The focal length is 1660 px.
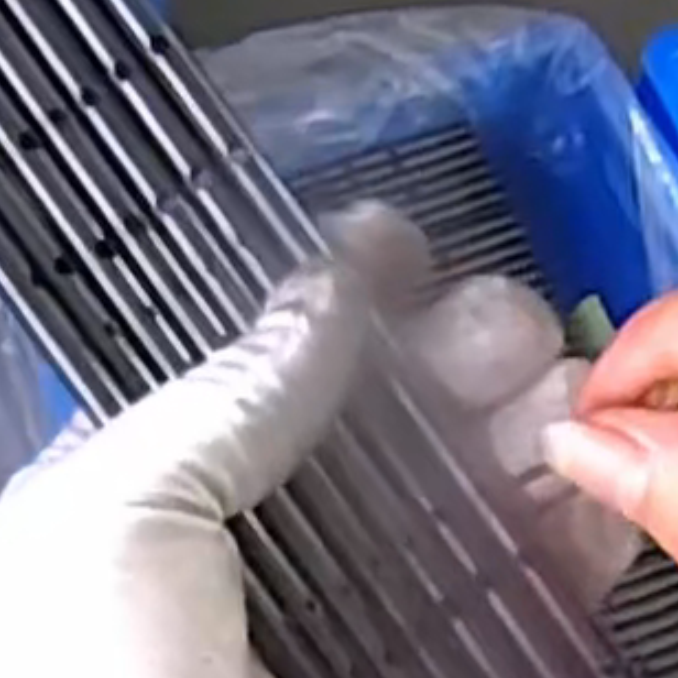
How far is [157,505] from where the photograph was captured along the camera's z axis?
25.1 centimetres

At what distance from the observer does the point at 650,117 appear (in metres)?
0.821

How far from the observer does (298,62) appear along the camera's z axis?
0.773 m

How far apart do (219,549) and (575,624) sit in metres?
0.074

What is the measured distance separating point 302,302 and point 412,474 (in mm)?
39

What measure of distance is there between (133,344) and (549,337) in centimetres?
7.4

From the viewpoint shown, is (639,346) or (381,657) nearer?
(639,346)

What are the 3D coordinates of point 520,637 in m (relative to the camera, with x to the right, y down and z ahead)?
(0.032, 0.053, 0.296)

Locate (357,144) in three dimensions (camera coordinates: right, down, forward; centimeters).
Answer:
(0.9, -9.2, 78.8)

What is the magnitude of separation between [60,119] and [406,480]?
9.0 centimetres

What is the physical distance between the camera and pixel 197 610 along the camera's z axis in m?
0.249

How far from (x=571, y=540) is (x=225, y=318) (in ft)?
0.242

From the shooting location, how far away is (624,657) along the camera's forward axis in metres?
0.297

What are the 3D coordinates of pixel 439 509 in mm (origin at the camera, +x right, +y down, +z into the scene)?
(18, 30, 297)

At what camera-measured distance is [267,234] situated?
0.299 m

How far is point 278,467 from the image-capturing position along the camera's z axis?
0.887 ft

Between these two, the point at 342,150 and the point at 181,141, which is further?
the point at 342,150

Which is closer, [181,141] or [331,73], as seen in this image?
[181,141]

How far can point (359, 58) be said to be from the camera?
0.781 meters

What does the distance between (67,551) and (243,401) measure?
3.8 centimetres

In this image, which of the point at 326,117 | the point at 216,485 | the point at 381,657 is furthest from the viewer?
the point at 326,117

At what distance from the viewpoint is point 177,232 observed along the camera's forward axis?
299 millimetres

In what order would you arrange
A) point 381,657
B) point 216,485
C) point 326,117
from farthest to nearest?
point 326,117 → point 381,657 → point 216,485
